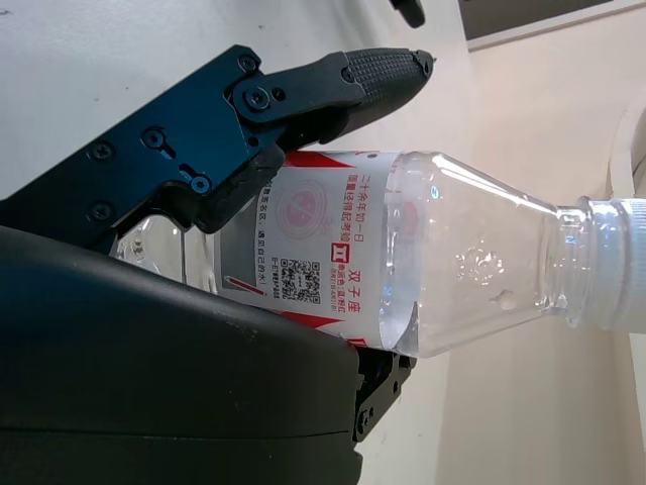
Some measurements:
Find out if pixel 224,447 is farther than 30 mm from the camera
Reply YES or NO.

YES

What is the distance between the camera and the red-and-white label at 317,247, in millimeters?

Looking through the camera, the red-and-white label at 317,247 is about 88 mm away.

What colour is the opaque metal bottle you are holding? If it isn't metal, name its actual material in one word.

Plastic

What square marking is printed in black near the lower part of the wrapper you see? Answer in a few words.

A QR code

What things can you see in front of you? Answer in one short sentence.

I can see a bottle with a white cap held by my black gripper, with pale surfaces behind it.

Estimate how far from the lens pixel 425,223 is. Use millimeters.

The range from the camera to pixel 425,223 is 84 mm.

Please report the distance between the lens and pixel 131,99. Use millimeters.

Relative to the camera, pixel 131,99 sits at a depth of 166 mm.

